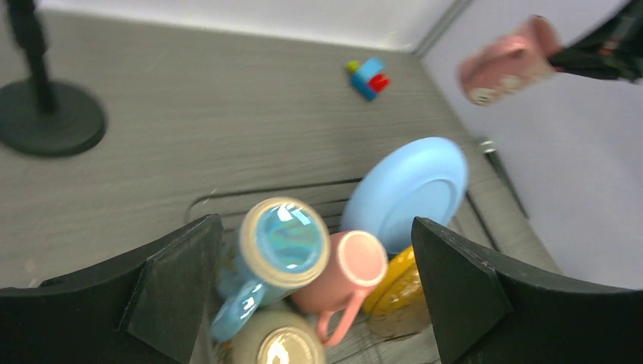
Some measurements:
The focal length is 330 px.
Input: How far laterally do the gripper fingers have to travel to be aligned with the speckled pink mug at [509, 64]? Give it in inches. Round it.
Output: right 11 inches
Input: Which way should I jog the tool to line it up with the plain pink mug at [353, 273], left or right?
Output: right
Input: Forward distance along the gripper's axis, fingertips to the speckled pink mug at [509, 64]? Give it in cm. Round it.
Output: 34 centimeters
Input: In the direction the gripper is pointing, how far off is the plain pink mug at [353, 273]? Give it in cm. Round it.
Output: 5 centimeters
